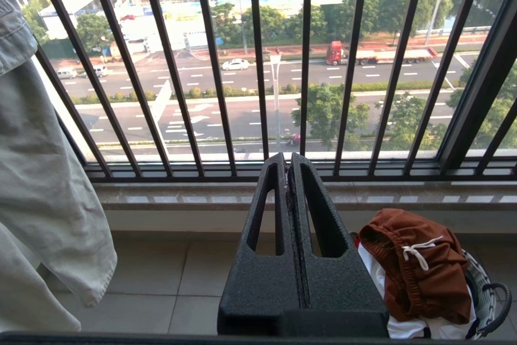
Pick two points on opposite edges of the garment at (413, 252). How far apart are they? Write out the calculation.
Real span ≈ 28.7 cm
Edge pixels: (396, 209), (440, 316)
Apparent span = √((440 − 396)² + (316 − 209)²) = 116 px
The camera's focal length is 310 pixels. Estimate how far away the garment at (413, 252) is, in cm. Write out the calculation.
Distance from the camera = focal length × real span ÷ apparent span = 310 × 28.7 ÷ 116 = 76.7 cm
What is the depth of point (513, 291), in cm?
114.6
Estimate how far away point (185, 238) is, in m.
1.378
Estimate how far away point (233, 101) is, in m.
0.995
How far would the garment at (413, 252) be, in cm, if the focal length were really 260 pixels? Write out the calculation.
Distance from the camera = focal length × real span ÷ apparent span = 260 × 28.7 ÷ 116 = 64.3 cm
